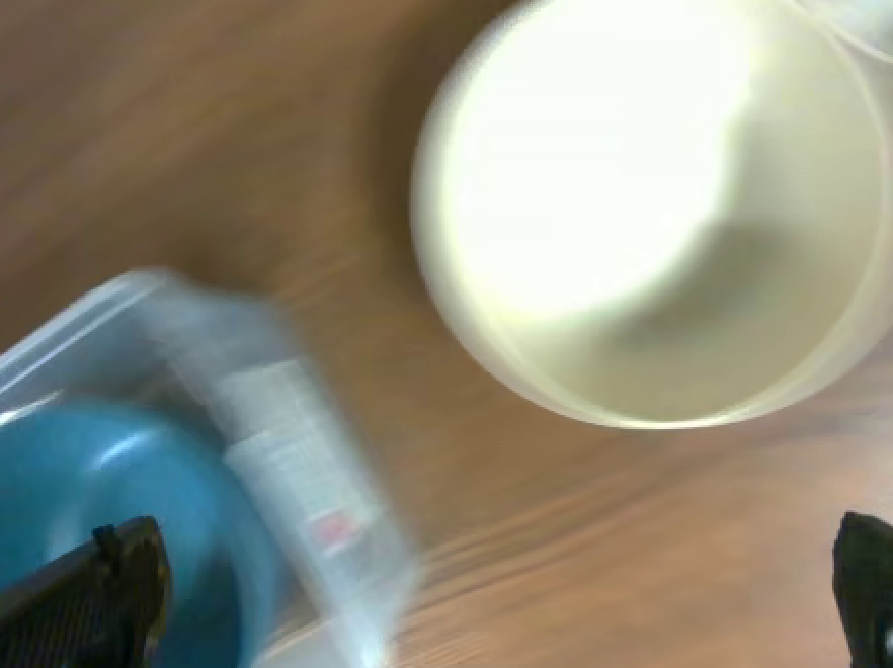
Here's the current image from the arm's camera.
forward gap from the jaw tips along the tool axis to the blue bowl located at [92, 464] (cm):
20
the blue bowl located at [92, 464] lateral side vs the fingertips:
left
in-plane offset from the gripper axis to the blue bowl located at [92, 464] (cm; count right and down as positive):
-20, 14
